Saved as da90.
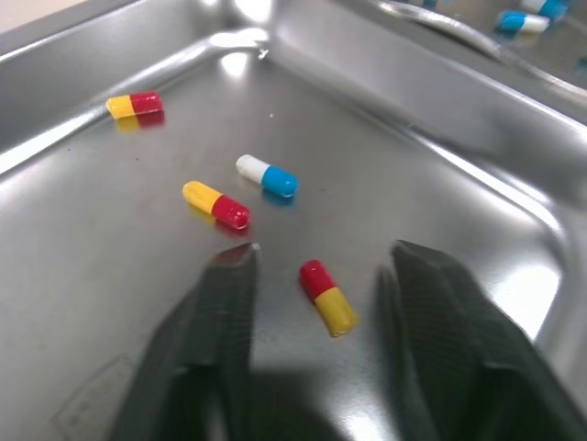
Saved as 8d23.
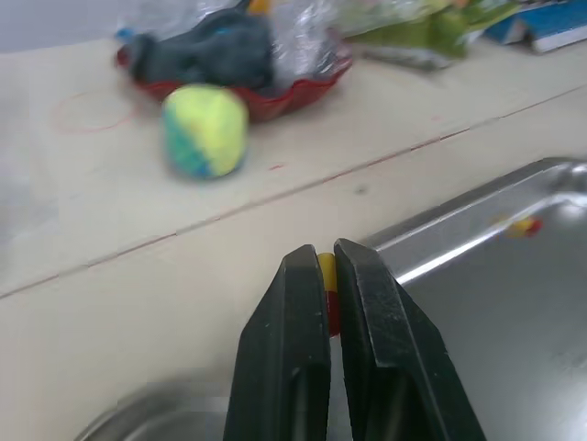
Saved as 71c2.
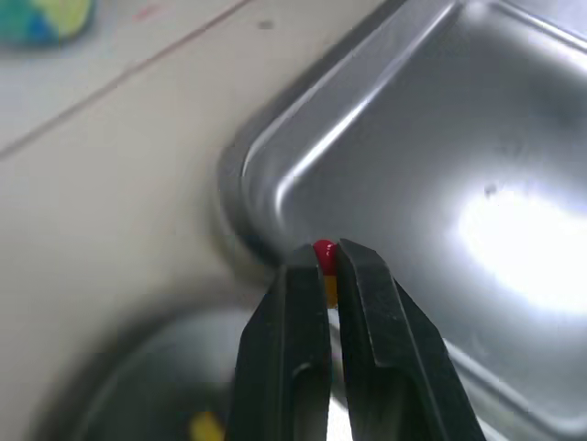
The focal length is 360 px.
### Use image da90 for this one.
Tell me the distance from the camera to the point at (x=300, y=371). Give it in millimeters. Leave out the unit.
90

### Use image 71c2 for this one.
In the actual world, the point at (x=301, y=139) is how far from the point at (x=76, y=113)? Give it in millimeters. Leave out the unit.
117

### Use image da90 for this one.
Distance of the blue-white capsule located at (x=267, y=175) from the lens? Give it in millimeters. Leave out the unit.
116

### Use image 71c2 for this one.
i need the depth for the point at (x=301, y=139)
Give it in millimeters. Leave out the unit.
177

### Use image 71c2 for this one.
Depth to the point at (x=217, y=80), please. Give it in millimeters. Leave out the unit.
204

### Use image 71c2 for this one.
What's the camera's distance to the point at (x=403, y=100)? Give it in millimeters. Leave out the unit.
217

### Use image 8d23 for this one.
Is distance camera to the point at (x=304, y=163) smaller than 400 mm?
Yes

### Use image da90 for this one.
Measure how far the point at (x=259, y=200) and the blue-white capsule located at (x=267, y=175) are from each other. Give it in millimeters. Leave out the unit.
9

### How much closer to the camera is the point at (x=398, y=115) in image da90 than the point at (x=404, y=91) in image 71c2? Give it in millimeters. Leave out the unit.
81

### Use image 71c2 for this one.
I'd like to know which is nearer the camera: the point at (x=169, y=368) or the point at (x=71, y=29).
point at (x=169, y=368)

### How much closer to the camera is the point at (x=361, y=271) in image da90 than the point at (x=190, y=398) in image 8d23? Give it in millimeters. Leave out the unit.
56

